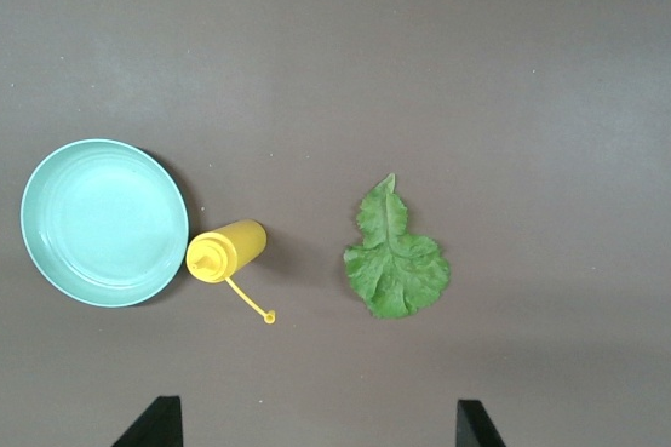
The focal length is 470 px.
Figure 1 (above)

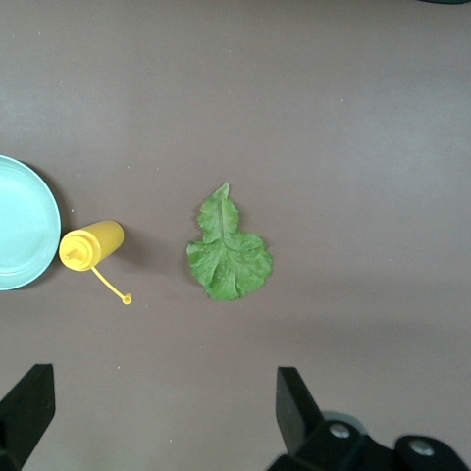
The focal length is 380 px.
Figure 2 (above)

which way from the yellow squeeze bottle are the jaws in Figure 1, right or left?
Right
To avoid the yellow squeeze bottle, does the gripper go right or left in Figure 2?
Right
